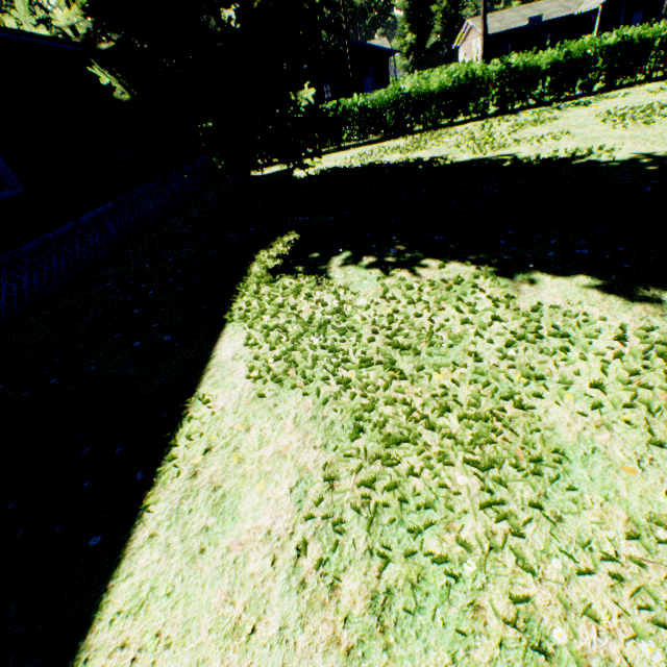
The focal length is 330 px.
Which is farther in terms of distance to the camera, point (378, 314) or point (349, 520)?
point (378, 314)

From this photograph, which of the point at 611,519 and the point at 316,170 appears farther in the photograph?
the point at 316,170

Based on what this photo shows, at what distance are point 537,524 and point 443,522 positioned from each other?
0.57 metres

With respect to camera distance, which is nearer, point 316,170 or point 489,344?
point 489,344

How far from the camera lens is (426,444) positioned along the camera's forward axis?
2678 mm

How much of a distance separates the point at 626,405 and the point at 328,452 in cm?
239

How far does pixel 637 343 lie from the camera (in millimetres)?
3121

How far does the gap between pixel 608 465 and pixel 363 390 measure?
1914mm

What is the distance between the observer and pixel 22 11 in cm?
715

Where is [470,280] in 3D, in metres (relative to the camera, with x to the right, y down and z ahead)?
(1.84, -0.71, 4.49)

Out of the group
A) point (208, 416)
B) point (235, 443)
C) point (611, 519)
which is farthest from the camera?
point (208, 416)

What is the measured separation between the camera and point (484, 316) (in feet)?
12.8

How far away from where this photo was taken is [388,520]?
224 cm

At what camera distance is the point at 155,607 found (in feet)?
7.04

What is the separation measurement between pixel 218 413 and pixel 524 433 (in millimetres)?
2825

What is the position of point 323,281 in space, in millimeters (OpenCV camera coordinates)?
(-158, -822, 5316)

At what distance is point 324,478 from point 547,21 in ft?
190

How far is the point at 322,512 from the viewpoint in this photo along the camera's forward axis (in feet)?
7.97

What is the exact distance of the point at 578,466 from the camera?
234cm

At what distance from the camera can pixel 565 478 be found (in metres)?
2.29

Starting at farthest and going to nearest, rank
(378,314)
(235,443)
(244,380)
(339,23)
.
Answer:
(339,23)
(378,314)
(244,380)
(235,443)

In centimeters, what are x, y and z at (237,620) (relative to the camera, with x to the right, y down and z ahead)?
(-58, 173, 200)

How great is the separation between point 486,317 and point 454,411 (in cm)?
148
